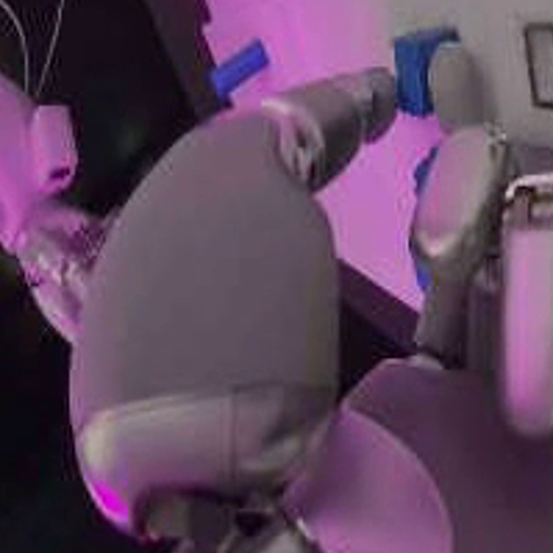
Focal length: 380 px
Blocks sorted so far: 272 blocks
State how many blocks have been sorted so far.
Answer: 272 blocks
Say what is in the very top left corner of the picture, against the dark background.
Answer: Thin pale wires or cables
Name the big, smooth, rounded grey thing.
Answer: Part of a robot, likely its hand
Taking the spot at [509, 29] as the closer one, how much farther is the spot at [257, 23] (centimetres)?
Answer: approx. 14.1 centimeters
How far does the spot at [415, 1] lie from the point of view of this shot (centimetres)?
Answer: approx. 11.1 centimeters
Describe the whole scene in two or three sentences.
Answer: Grey, rounded robotic parts fill much of the view, with a large smooth one left of centre. Behind them is a pale surface lit pink-purple, with a few blue objects on or near it. The left side of the background is mostly black, with thin pale wires at the top left corner.
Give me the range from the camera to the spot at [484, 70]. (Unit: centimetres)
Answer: approx. 10.2 centimeters
